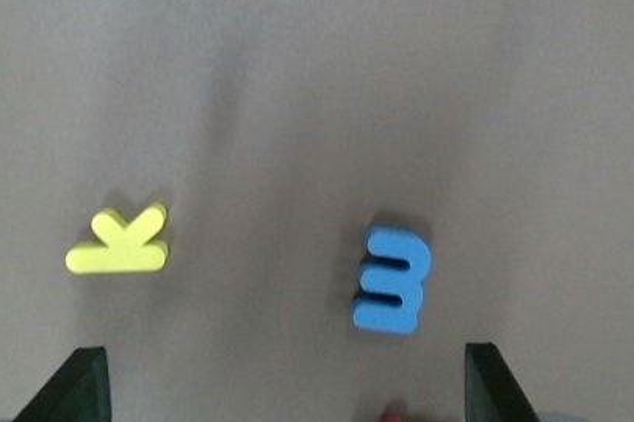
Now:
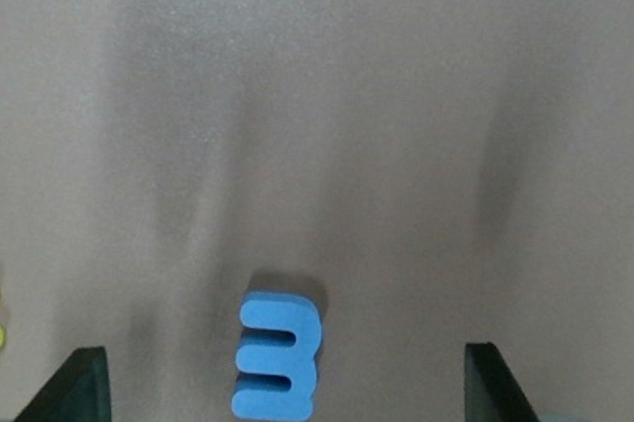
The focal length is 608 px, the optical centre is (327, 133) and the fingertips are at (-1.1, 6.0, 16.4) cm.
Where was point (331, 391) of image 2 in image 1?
[429, 311]
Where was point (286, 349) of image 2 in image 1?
[400, 274]
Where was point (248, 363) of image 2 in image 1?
[369, 283]
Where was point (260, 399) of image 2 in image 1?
[376, 313]
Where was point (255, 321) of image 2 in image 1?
[378, 249]
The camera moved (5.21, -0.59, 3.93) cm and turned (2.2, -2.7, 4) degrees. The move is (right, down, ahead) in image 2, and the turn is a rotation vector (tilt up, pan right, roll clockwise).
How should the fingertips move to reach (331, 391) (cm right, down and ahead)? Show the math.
In image 1: (429, 311)
Lens distortion: small
Without the rotation = (429, 311) rotated by (-2.2, 2.7, -4) degrees = (473, 330)
Disparity in x = 473 - 331 = 142 px
Pixels from centre = 473 - 327 = 146 px
Depth = (focal length · move right - pixels from centre · move ahead) / disparity = (608 · 5.21 - 146 · 3.93) / 142 = (3167.68 - 573.78) / 142 = 2593.9 / 142 = 18.3 cm
Right of the camera = (x - centre x) · depth / focal length = (331 - 327) · 18.3 / 608 = 0.1 cm
Down from the camera = (y - centre y) · depth / focal length = (391 - 133) · 18.3 / 608 = 7.8 cm
Offset = (right, down, depth) - fingertips = (0.1, 7.8, 18.3) - (-1.1, 6.0, 16.4) = (1.2, 1.8, 1.9) cm
Would closing now pinch that exact spot? no
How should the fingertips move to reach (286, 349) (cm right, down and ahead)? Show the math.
In image 1: (400, 274)
Lens distortion: small
Without the rotation = (400, 274) rotated by (-2.2, 2.7, -4) degrees = (441, 293)
Disparity in x = 441 - 286 = 155 px
Pixels from centre = 441 - 327 = 114 px
Depth = (focal length · move right - pixels from centre · move ahead) / disparity = (608 · 5.21 - 114 · 3.93) / 155 = (3167.68 - 448.02) / 155 = 2719.66 / 155 = 17.5 cm
Right of the camera = (x - centre x) · depth / focal length = (286 - 327) · 17.5 / 608 = -1.2 cm
Down from the camera = (y - centre y) · depth / focal length = (349 - 133) · 17.5 / 608 = 6.2 cm
Offset = (right, down, depth) - fingertips = (-1.2, 6.2, 17.5) - (-1.1, 6.0, 16.4) = (-0.1, 0.2, 1.1) cm
Would closing now pinch that exact spot? maybe
